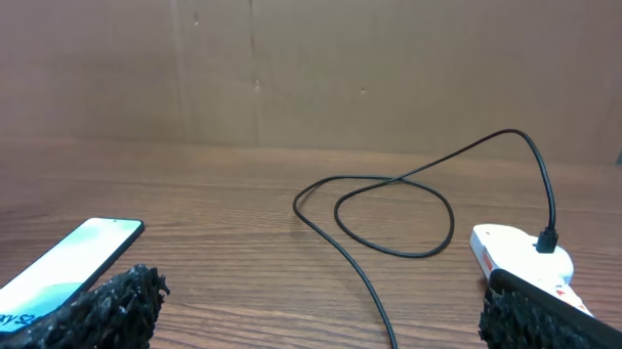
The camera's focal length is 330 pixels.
Quick sanity check: is the phone at pixel x=63, y=273 closer than 200 mm to the end effector tips?
(A) Yes
(B) No
Answer:
(B) No
